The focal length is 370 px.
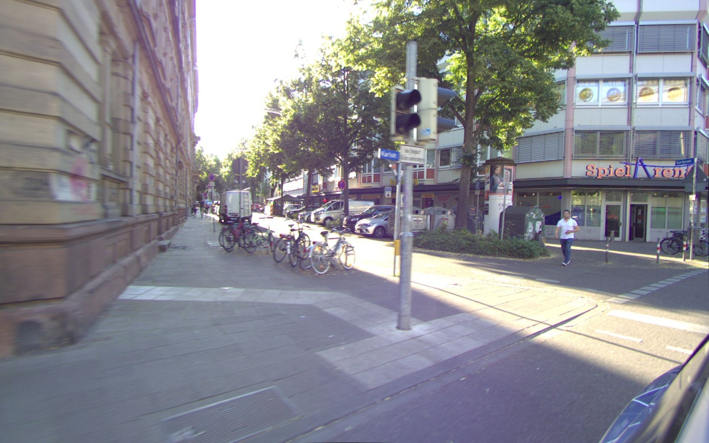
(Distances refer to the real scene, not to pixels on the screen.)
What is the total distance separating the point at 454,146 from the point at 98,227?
88.9ft

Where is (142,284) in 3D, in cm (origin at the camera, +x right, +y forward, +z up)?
(-350, 618, -110)

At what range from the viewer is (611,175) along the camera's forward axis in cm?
2081

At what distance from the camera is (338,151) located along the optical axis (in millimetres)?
27626

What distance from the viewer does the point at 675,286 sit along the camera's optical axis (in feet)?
25.1

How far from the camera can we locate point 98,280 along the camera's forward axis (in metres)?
4.83

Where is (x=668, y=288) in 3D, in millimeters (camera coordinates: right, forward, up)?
(6546, 7520, -1399)

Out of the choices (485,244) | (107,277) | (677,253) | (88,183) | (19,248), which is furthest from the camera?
(677,253)

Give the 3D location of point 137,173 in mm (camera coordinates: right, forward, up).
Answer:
(-4854, 8397, 960)

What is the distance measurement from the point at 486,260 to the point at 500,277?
2.77 meters

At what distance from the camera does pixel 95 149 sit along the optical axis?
16.3ft

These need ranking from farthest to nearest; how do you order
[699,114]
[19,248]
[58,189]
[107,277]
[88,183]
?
1. [699,114]
2. [107,277]
3. [88,183]
4. [58,189]
5. [19,248]

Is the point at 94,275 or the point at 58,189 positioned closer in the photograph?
the point at 58,189

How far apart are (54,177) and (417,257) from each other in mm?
9172

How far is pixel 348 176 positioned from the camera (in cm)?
2521

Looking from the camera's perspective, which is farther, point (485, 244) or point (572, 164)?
point (572, 164)

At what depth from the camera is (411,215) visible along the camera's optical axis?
648 inches

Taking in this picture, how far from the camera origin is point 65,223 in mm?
3768

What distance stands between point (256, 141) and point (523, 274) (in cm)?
3794

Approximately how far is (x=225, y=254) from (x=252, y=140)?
139 ft

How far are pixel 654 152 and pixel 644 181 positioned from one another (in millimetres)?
2328

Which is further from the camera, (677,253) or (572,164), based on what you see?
(572,164)

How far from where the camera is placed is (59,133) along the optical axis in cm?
379
